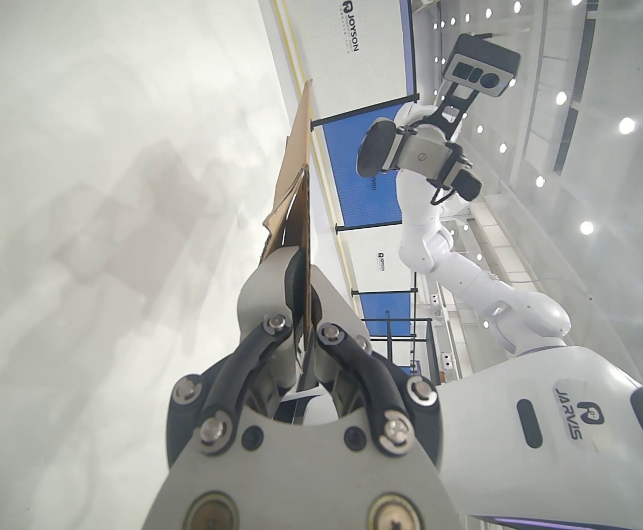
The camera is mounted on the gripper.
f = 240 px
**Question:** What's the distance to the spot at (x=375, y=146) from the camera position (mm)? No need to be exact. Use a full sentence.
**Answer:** From the lens, the spot at (x=375, y=146) is about 275 millimetres away.

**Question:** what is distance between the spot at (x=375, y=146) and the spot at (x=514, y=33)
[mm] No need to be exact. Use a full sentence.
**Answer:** The spot at (x=375, y=146) and the spot at (x=514, y=33) are 6056 millimetres apart.

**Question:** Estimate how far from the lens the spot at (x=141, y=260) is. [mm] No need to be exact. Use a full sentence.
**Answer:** In this image, the depth of the spot at (x=141, y=260) is roughly 201 millimetres.

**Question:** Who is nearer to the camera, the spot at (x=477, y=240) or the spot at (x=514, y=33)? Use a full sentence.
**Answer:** Of the spot at (x=477, y=240) and the spot at (x=514, y=33), the shallower in depth is the spot at (x=514, y=33).

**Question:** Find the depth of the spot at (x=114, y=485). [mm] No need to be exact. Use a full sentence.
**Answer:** Measured from the camera, the spot at (x=114, y=485) is 160 millimetres away.

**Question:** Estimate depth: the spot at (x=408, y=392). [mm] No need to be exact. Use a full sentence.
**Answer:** From the viewpoint of this photo, the spot at (x=408, y=392) is 71 millimetres away.

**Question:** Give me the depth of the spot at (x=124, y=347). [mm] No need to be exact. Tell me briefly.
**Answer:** The spot at (x=124, y=347) sits 182 millimetres from the camera.

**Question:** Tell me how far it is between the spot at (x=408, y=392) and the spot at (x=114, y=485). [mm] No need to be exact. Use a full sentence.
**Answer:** The spot at (x=408, y=392) and the spot at (x=114, y=485) sit about 231 millimetres from each other.

